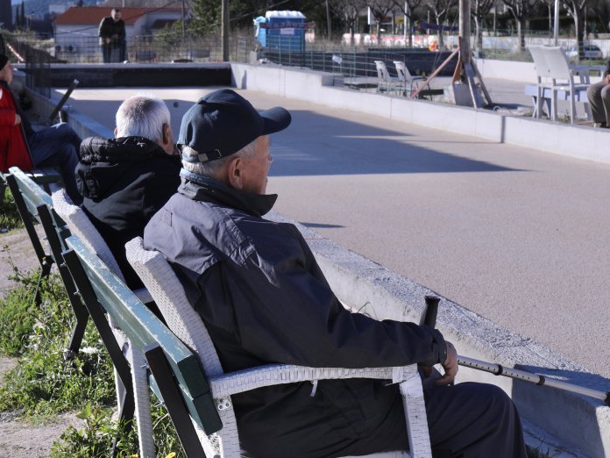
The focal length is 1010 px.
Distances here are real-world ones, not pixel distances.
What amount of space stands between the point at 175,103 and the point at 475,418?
9682 mm

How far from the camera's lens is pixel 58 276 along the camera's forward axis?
22.2 feet

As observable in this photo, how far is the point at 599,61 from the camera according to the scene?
137ft

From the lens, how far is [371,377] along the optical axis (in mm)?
2790

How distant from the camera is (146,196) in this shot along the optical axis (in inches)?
177

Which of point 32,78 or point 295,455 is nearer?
point 295,455

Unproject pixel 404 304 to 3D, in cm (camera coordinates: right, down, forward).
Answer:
(45, 34, 458)

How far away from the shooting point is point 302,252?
2.75 meters

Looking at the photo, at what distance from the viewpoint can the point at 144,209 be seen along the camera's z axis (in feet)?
14.6

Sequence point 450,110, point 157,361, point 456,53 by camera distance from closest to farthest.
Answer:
point 157,361, point 450,110, point 456,53

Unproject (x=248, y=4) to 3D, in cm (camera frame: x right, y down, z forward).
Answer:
(-413, -1635, 7365)

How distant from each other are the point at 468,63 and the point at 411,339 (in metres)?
15.8

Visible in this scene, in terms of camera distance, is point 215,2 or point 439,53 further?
point 215,2

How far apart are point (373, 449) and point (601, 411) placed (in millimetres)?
1006

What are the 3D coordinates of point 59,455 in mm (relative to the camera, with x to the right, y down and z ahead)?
(-956, 881, 3936)

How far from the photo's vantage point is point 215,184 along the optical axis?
2.88 meters

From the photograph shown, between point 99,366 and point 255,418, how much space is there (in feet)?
7.94

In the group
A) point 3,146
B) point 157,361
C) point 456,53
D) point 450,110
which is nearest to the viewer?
point 157,361

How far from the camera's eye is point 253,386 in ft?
8.74

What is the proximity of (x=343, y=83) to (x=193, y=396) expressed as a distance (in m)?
17.8

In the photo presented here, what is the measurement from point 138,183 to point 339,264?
1.32 meters

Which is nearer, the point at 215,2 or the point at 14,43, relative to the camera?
the point at 14,43

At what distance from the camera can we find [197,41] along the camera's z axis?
4249 centimetres
